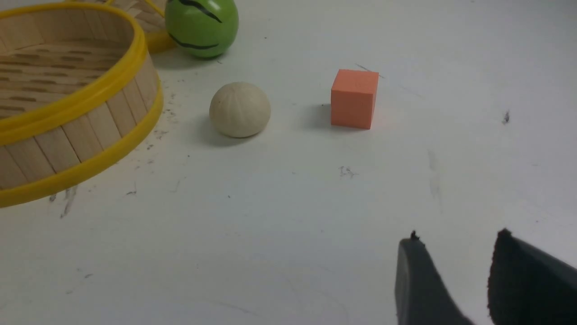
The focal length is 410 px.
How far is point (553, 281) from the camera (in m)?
0.087
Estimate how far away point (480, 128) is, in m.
0.340
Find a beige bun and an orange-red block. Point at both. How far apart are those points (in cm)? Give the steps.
Beige bun: at (239, 109), depth: about 32.6 cm
Orange-red block: at (354, 99), depth: about 33.1 cm
Difference across the image: about 9.3 cm
Depth difference = 33.1 - 32.6 = 0.5 cm
Straight-line distance = sqrt(difference across the image^2 + depth difference^2) = sqrt(9.3^2 + 0.5^2) = 9.3 cm
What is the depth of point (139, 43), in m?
0.347
